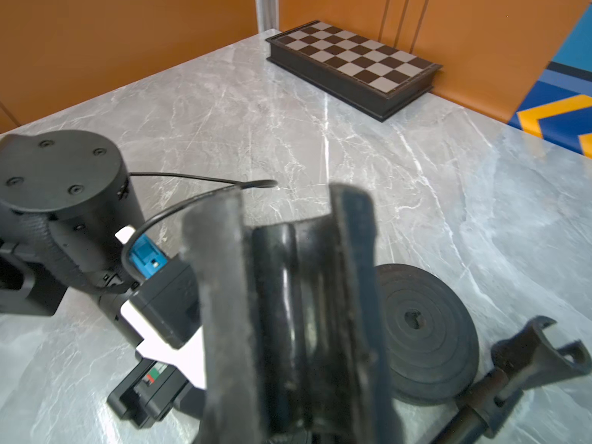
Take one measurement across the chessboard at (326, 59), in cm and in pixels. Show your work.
Physical span: about 32.3 cm
Endpoints: (269, 38), (418, 95)
Apparent span = sqrt((418 - 269)^2 + (95 - 38)^2) = 160 px
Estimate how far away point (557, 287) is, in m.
0.255
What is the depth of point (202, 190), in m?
0.350
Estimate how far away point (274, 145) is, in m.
0.401
